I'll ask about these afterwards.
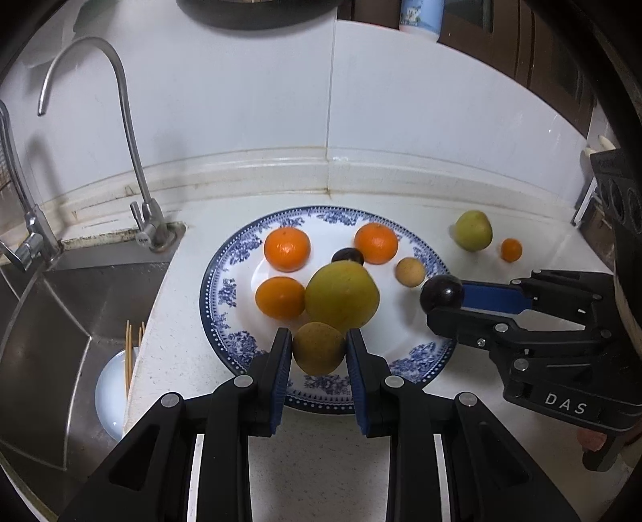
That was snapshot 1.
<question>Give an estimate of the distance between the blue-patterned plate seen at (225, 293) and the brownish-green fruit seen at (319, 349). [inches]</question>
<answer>about 4.3 inches</answer>
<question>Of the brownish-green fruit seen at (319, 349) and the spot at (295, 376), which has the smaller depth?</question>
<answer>the brownish-green fruit seen at (319, 349)</answer>
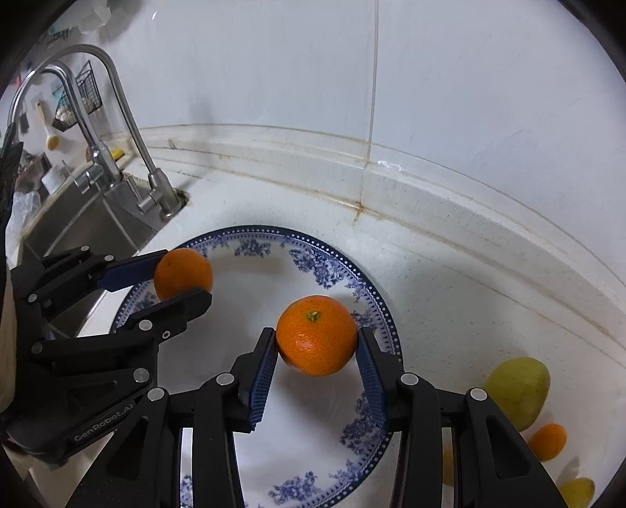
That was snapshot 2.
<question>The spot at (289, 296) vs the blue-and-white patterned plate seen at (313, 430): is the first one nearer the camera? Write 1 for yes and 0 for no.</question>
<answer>0</answer>
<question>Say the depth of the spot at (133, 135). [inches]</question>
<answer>about 6.7 inches</answer>
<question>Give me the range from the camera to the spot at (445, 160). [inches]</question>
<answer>about 6.1 inches</answer>
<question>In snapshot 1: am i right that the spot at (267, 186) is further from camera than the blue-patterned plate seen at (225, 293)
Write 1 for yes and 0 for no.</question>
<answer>1</answer>
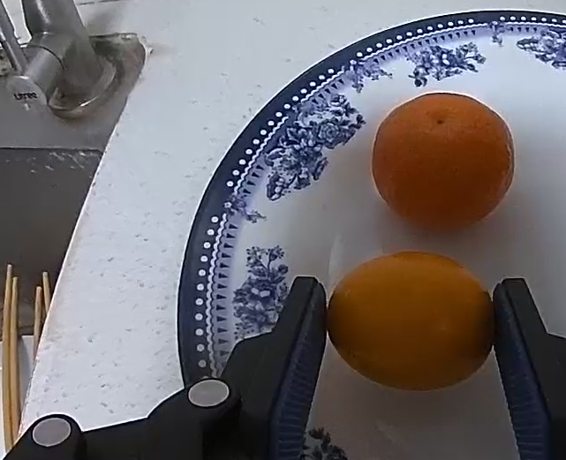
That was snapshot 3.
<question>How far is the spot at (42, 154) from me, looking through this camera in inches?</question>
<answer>about 9.1 inches</answer>
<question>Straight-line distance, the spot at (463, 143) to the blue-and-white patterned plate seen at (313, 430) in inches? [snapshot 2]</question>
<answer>about 8.5 inches</answer>
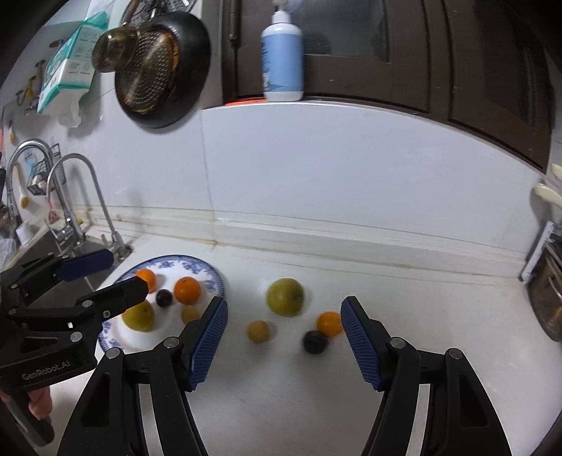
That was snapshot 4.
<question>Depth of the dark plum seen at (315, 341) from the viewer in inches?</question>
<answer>about 8.6 inches</answer>
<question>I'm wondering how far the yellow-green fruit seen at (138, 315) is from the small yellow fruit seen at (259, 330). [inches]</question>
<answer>about 6.1 inches</answer>
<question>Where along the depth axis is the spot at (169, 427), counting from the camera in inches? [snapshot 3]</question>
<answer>about 3.1 inches</answer>
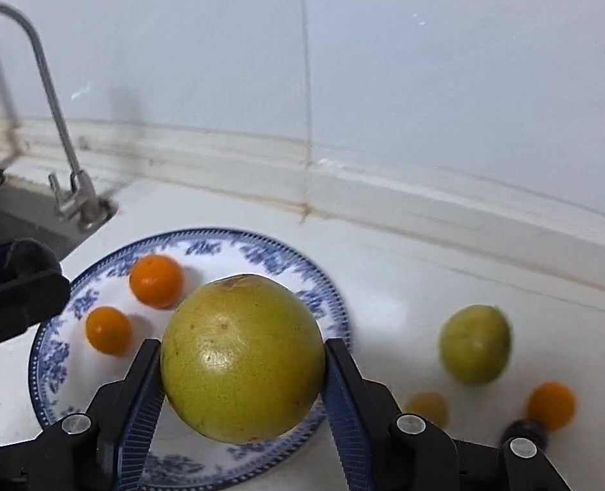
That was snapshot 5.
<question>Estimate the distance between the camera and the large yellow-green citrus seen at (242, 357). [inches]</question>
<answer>about 3.7 inches</answer>
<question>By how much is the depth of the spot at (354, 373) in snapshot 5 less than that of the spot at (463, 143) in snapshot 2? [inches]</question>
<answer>1.4 inches</answer>
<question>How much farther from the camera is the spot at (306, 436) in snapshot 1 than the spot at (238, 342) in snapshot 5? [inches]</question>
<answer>1.2 inches</answer>
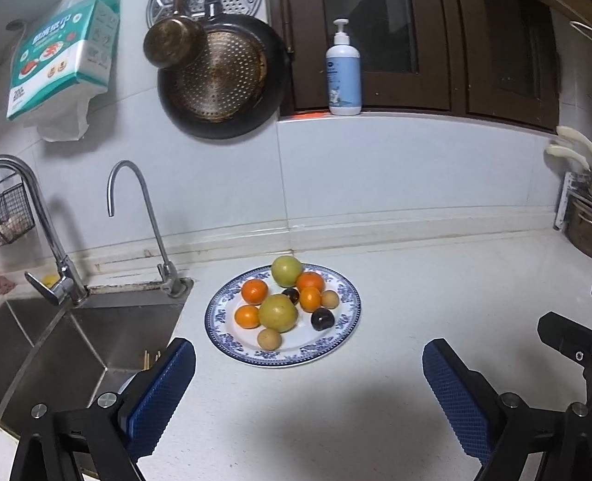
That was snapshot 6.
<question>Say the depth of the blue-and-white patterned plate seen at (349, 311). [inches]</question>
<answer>about 14.4 inches</answer>
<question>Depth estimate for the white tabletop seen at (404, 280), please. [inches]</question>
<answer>about 17.0 inches</answer>
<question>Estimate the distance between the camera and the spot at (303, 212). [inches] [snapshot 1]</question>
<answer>about 10.6 inches</answer>
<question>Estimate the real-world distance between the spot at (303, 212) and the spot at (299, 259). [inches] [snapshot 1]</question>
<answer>about 3.4 inches</answer>
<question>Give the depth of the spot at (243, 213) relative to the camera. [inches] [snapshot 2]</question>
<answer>about 9.0 inches</answer>
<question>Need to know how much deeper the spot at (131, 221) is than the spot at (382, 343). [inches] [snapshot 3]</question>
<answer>about 2.9 inches</answer>
